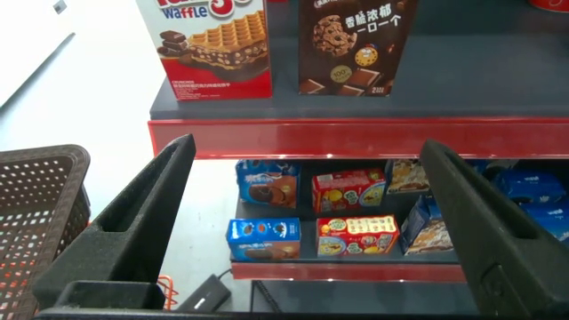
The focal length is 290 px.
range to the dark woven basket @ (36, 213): 43.8 cm
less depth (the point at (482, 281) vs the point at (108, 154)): the point at (482, 281)
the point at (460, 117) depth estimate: 27.3 cm
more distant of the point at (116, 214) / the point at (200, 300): the point at (200, 300)
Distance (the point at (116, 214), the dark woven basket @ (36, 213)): 48.8 cm
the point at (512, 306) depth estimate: 7.4 cm
